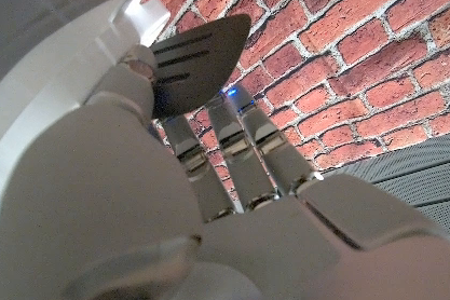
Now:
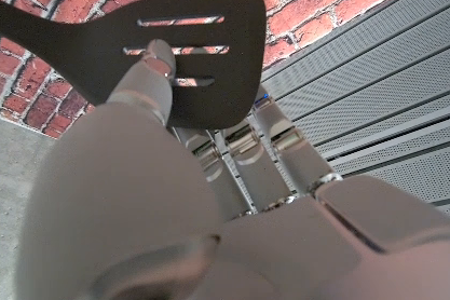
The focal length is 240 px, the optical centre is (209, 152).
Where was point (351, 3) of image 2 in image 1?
[448, 119]
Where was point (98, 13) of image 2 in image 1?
hidden
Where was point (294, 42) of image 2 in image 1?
[382, 145]
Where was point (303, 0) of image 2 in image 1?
[394, 112]
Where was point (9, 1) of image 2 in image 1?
hidden
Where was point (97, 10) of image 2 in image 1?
hidden
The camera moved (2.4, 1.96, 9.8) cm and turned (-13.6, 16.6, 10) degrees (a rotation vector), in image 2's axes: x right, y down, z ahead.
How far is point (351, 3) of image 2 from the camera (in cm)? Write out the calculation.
In image 1: (448, 119)
Lens distortion: small, but non-square pixels can throw off triangulation
Depth: about 55.6 cm
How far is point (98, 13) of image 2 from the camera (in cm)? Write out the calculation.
In image 1: hidden, so can't triangulate
Depth: about 58.3 cm
